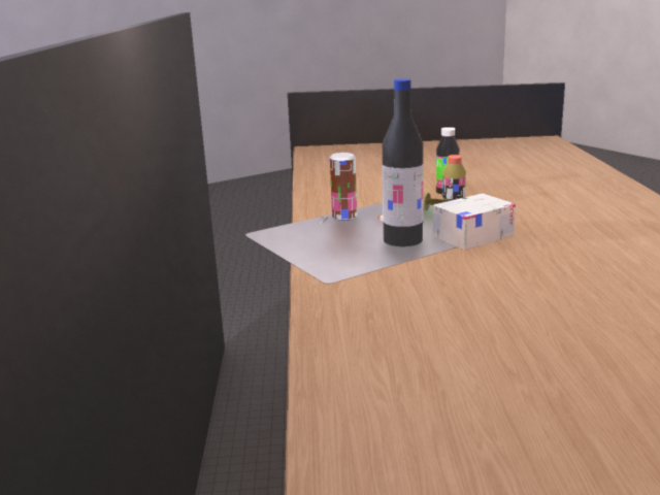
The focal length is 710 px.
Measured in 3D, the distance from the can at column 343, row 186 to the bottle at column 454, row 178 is 0.25 metres.
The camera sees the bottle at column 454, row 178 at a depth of 1.51 metres.
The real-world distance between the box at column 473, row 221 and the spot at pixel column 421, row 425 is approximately 0.57 metres.
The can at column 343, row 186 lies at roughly 1.44 metres from the camera.
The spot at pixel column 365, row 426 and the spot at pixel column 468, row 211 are 0.60 metres apart.
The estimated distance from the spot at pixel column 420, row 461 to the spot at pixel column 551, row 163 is 1.32 metres.
